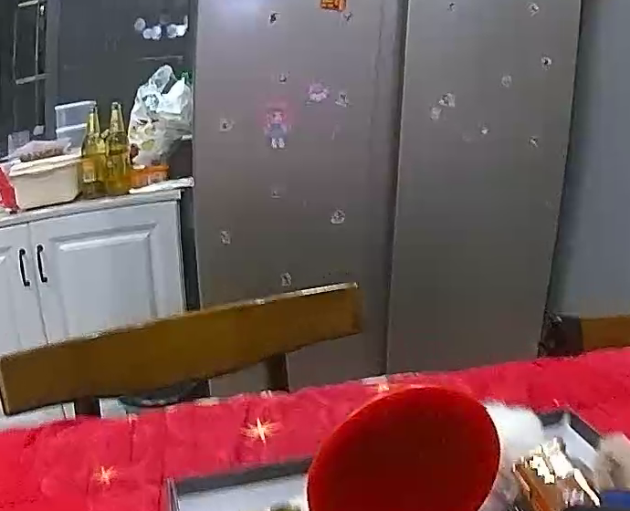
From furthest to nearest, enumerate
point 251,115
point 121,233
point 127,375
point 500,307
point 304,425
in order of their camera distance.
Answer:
point 121,233
point 500,307
point 251,115
point 127,375
point 304,425

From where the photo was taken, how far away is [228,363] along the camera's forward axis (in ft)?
2.411

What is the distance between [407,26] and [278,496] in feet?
3.548

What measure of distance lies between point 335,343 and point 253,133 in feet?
1.750

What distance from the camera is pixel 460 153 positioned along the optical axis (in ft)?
4.151

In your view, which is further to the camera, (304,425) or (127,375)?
(127,375)

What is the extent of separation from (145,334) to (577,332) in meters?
0.567

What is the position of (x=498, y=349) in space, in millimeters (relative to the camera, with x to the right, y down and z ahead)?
(493, 246, 1429)

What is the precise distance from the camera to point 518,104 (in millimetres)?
1262

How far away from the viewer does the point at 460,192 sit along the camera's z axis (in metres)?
1.290

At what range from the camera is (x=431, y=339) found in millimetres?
1376

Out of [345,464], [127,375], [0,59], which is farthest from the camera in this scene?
[0,59]

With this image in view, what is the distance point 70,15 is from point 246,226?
1.226 m

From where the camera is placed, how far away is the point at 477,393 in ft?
1.626

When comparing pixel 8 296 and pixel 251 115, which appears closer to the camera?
pixel 251 115

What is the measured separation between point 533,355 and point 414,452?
1518mm

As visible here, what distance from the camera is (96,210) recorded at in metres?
1.524

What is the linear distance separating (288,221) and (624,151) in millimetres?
804

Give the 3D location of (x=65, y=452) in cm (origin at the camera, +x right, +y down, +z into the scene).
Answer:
(-21.7, 15.1, 42.0)

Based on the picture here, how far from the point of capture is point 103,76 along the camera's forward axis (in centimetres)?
179.9

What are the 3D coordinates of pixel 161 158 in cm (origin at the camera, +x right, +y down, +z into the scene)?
(-47.2, -31.4, 166.8)

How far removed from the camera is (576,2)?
1212mm

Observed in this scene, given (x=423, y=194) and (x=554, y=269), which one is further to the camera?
(x=554, y=269)
